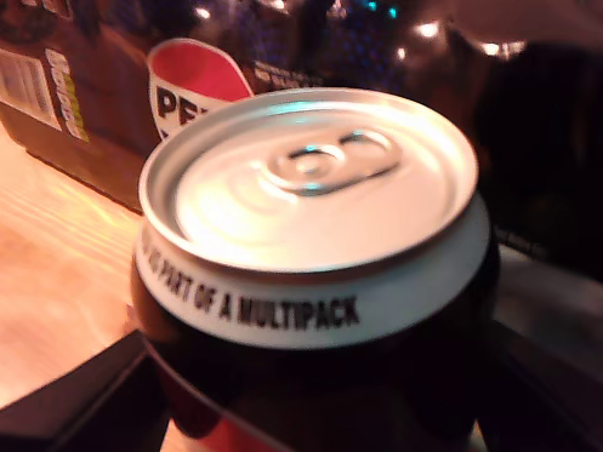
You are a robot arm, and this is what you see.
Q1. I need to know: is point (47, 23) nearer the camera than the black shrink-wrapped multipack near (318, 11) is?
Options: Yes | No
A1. No

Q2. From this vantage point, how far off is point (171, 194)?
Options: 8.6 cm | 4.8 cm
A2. 8.6 cm

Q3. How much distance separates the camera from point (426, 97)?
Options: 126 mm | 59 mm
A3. 126 mm

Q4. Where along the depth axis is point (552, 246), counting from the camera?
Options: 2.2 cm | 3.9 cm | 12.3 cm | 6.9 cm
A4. 12.3 cm

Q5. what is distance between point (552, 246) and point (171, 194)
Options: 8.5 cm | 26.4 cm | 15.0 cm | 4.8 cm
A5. 8.5 cm

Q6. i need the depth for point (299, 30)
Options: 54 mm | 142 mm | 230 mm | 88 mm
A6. 142 mm

